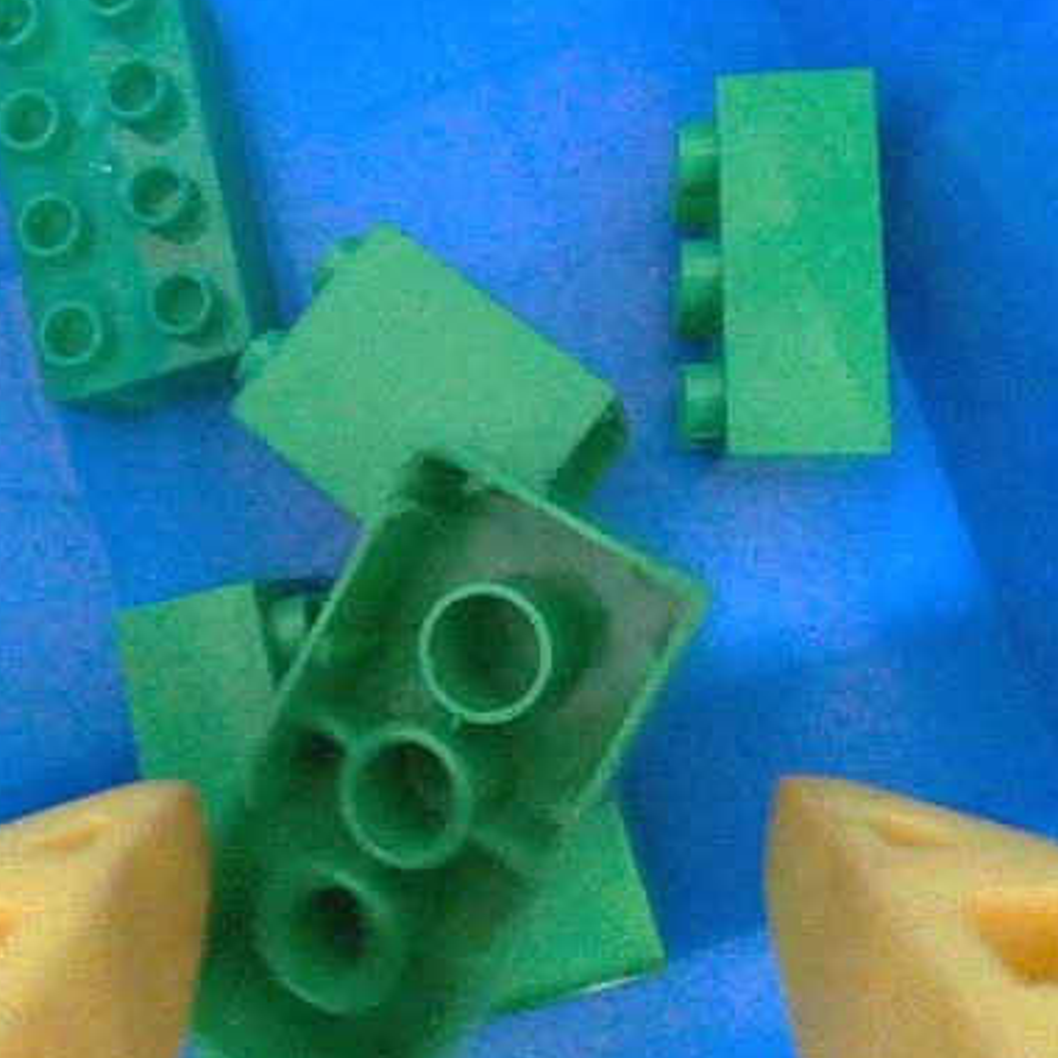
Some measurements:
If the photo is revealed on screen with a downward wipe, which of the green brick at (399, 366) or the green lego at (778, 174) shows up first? the green lego
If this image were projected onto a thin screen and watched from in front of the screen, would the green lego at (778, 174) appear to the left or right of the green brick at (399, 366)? right
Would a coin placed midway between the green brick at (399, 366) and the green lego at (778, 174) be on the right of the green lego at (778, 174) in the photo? no
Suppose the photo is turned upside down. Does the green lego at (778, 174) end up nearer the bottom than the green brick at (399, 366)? yes
